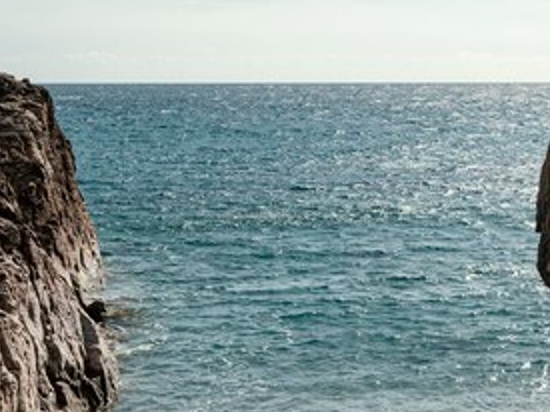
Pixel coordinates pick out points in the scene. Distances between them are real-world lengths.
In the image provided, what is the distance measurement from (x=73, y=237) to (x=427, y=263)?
66.9 ft

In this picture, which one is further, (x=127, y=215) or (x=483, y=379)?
(x=127, y=215)

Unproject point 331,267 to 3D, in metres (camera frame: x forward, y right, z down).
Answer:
(58.56, 3.12, 3.38)

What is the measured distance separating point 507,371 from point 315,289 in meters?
15.2

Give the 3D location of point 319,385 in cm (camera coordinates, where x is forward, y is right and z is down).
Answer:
(3752, 157, 632)

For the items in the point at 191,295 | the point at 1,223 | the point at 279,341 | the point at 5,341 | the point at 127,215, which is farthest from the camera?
the point at 127,215

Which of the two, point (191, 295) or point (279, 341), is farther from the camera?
point (191, 295)

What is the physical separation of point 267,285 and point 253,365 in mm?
14093

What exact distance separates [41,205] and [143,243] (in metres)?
25.4

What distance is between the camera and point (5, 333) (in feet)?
95.5

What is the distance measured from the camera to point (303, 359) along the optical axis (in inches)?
1596

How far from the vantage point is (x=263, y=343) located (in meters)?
42.9

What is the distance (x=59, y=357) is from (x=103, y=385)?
2.38 m

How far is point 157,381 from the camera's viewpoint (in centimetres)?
3787

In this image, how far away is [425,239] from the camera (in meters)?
68.4

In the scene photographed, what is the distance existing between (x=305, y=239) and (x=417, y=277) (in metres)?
13.0

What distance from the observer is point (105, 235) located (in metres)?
69.5

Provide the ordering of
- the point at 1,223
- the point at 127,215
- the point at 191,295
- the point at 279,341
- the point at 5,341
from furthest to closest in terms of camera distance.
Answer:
the point at 127,215 > the point at 191,295 > the point at 279,341 > the point at 1,223 > the point at 5,341

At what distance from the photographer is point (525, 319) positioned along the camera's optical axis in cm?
4726

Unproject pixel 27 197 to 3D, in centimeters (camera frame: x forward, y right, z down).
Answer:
(4086, -928, -35)

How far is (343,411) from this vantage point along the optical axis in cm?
3470

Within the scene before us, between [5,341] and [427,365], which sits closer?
[5,341]

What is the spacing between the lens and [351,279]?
55.2 metres
